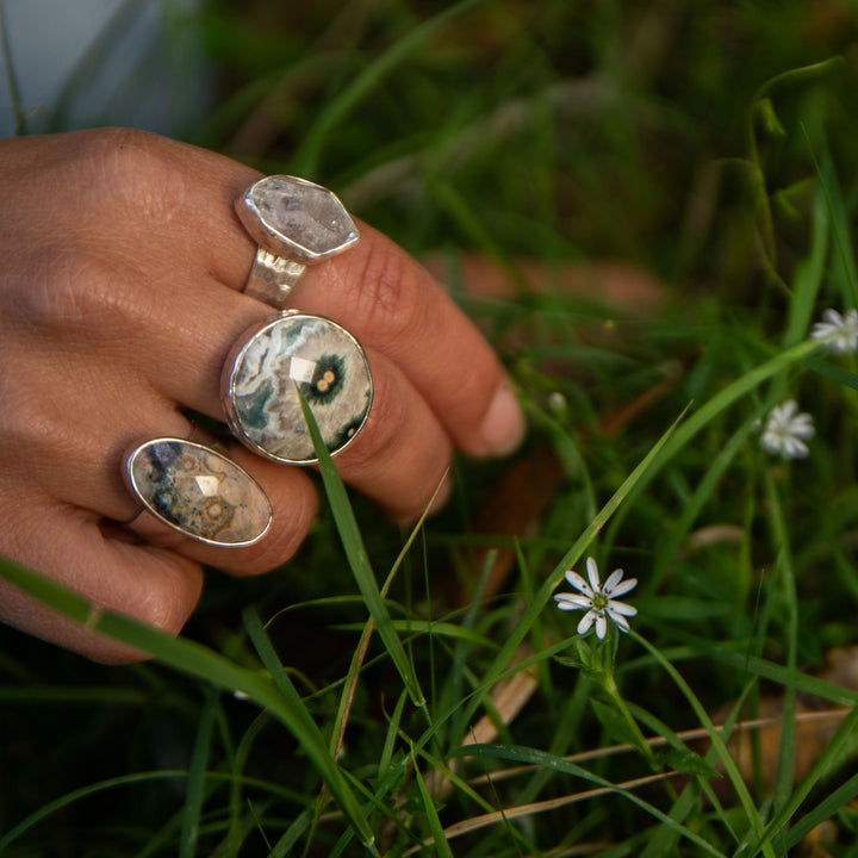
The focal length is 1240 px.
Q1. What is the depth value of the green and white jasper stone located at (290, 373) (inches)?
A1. about 7.9 in

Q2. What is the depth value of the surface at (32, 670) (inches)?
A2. about 10.5 in

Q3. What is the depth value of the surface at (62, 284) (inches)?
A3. about 8.0 in

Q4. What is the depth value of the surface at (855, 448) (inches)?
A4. about 10.4 in

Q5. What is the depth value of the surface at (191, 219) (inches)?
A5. about 8.3 in

